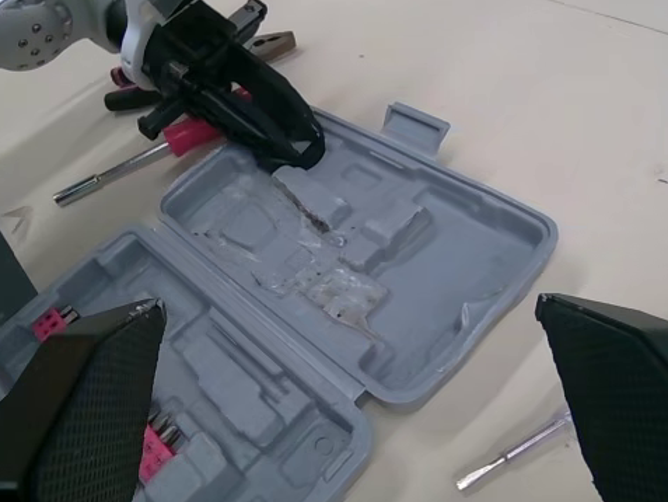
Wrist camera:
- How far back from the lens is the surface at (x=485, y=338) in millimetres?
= 256
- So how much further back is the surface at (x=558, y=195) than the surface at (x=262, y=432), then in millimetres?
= 60
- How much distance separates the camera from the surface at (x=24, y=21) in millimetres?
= 310
